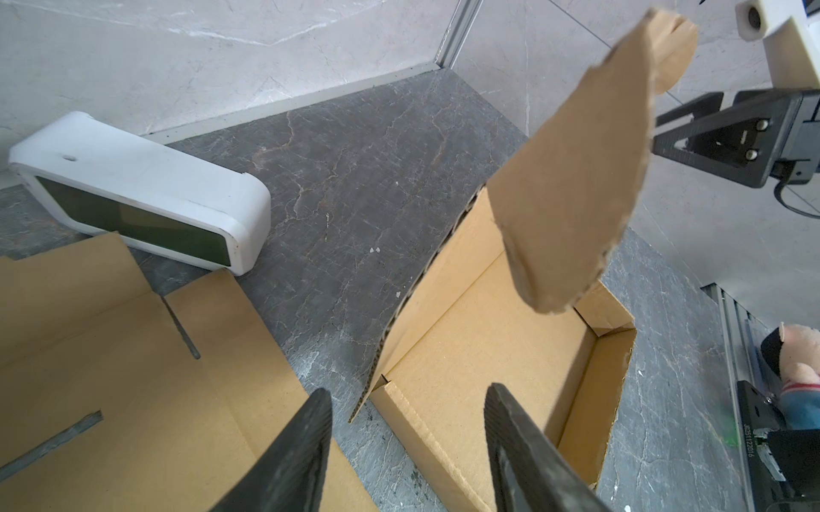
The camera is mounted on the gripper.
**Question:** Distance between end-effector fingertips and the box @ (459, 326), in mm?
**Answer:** About 221 mm.

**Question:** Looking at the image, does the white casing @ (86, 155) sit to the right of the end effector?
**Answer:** no

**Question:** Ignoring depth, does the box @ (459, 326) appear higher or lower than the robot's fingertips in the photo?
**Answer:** In the photo, the box @ (459, 326) appears higher than the robot's fingertips.

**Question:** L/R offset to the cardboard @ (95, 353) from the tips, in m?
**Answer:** That's 0.21 m left.

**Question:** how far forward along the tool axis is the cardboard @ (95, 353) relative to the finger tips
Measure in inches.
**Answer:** Roughly 3 in ahead of the tips.

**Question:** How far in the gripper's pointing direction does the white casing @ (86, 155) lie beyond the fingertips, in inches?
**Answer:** Approximately 5 in.

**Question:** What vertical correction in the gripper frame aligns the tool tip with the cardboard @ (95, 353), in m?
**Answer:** Move the gripper 0.06 m down.

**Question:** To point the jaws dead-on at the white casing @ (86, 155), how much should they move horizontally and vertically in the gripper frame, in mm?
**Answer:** Go 197 mm left and 53 mm up.

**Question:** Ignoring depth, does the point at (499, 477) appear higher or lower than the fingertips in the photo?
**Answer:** The point at (499, 477) is lower in the photo.

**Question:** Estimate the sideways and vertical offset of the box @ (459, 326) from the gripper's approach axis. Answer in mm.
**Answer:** The gripper should go 56 mm right and 124 mm down.

